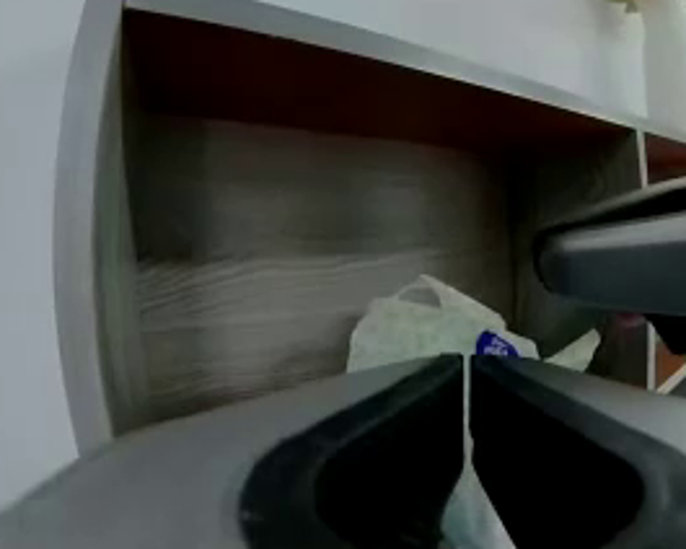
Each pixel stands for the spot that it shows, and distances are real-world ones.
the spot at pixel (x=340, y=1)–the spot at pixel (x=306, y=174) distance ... 5.4 in.
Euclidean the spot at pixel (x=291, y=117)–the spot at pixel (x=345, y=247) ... 3.8 in.
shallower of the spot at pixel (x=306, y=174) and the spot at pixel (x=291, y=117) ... The spot at pixel (x=291, y=117).
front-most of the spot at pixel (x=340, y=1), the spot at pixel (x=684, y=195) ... The spot at pixel (x=684, y=195).
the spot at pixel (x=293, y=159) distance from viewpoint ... 10.1 in.
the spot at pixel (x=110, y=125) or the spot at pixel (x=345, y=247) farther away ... The spot at pixel (x=345, y=247).
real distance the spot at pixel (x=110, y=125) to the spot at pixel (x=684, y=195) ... 8.7 in.
